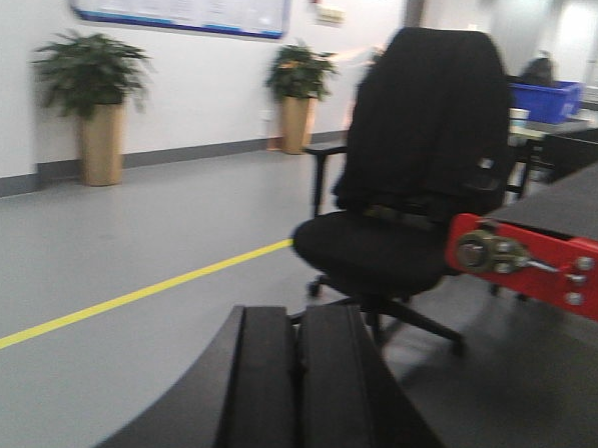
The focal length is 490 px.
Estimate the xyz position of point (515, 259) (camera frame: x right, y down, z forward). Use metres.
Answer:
(0.321, 0.052, 0.740)

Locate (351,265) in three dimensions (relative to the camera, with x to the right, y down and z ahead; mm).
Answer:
(145, 114, 1361)

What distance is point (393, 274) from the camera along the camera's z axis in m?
1.32

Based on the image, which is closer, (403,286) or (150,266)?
(403,286)

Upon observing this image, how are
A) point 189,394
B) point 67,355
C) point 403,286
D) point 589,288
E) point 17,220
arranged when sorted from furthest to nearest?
point 17,220 → point 67,355 → point 403,286 → point 589,288 → point 189,394

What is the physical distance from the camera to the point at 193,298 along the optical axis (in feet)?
6.56

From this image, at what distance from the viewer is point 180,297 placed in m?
2.00

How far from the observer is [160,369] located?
159.7cm

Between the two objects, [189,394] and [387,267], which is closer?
[189,394]

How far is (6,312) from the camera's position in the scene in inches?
70.89

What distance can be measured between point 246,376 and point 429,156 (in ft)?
4.84

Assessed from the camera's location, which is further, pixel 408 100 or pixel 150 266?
pixel 150 266

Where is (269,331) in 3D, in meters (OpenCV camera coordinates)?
(-0.006, 0.023, 0.106)

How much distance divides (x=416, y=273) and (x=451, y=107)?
1.694 ft

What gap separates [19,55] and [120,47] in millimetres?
567

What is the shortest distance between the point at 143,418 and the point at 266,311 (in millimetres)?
39

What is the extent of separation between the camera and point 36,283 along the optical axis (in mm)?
2019

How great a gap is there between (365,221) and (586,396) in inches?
37.25

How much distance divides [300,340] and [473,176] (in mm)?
1422

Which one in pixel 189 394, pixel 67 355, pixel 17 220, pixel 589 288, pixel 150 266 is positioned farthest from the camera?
pixel 17 220

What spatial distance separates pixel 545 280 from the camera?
28.30 inches

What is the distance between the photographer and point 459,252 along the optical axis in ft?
2.56

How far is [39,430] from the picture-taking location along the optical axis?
1.32 metres
